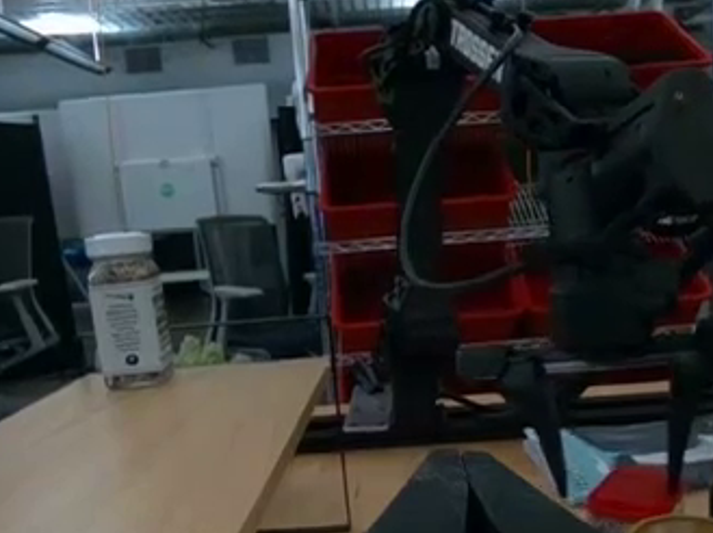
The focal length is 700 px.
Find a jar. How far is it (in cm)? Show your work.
Position in the image: (124, 278)
Edges: (116, 232), (141, 386)
Span in pixels = √((141 − 116)² + (386 − 232)²) = 156 px
True span ≈ 10.7 cm
Distance from the camera = focal length × true span ÷ span in pixels = 700 × 10.7 ÷ 156 = 48.0 cm
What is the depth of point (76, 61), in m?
4.638
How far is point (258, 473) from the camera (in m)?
0.318
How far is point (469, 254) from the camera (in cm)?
218.4
